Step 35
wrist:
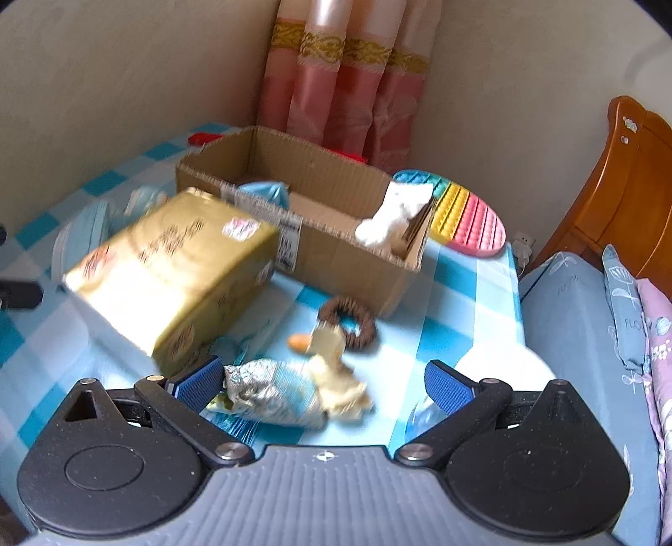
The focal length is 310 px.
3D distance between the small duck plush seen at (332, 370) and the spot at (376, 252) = 8.9 cm
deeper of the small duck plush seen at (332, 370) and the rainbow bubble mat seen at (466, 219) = the rainbow bubble mat
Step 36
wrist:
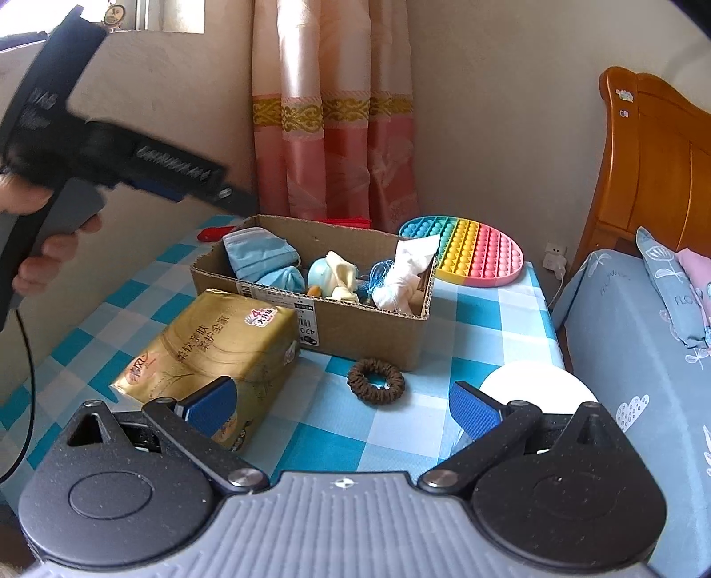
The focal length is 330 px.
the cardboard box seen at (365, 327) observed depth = 27.1 cm
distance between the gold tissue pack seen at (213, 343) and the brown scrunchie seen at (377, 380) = 14.0 cm
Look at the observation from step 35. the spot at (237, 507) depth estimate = 4.1 cm
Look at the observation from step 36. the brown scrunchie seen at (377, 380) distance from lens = 28.2 cm
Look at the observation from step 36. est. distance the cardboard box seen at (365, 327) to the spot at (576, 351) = 85.5 cm
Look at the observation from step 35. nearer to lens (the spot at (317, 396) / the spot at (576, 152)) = the spot at (317, 396)
